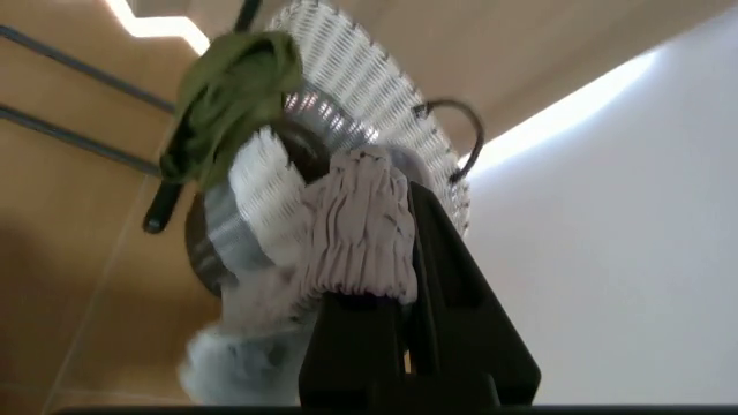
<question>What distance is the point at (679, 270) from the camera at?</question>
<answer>around 67.6 cm</answer>
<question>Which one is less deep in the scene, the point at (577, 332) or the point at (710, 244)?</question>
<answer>the point at (710, 244)</answer>
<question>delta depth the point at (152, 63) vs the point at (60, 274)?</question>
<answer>around 17.8 cm</answer>
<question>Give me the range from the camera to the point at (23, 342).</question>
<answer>around 58.0 cm</answer>
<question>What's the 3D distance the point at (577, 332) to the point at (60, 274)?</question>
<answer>around 97.9 cm</answer>
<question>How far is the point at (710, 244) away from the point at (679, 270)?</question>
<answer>around 6.4 cm</answer>
